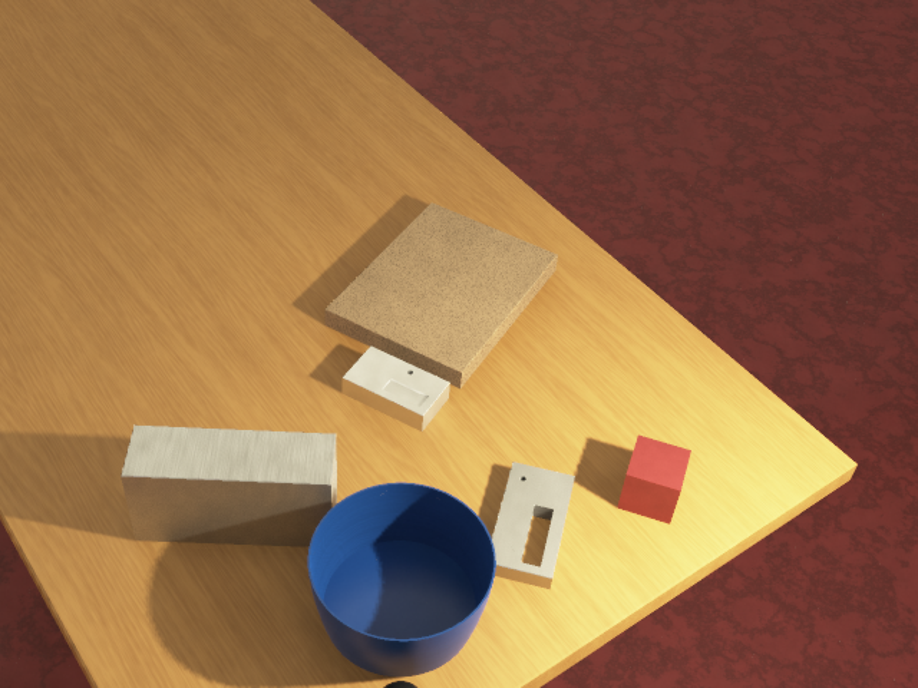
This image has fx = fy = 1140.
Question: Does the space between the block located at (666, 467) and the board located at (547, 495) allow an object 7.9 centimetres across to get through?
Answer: Nope.

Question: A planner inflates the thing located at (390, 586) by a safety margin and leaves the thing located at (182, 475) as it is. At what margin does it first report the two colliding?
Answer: Around 0.8 centimetres.

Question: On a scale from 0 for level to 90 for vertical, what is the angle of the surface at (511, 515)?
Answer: Around 0 degrees.

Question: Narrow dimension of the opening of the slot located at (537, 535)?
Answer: Around 1.8 centimetres.

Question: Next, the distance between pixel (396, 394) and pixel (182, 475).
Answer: Around 25.7 centimetres.

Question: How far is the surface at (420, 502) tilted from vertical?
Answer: Around 6 degrees.

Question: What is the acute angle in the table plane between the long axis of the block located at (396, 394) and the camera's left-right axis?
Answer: Around 29 degrees.

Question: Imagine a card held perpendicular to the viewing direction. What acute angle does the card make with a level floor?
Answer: Around 45 degrees.

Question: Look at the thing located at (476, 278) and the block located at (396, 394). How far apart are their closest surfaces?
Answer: Around 1.8 centimetres.

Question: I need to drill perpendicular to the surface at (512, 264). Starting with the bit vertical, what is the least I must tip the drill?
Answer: Around 0 degrees.

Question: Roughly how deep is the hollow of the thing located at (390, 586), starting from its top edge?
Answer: Around 7.2 centimetres.

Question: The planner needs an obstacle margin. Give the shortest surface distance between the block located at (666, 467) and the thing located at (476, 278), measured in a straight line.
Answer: Around 19.3 centimetres.

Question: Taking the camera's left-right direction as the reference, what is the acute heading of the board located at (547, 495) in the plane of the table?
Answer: Around 76 degrees.

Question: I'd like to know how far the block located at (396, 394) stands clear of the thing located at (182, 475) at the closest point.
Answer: Around 11.4 centimetres.

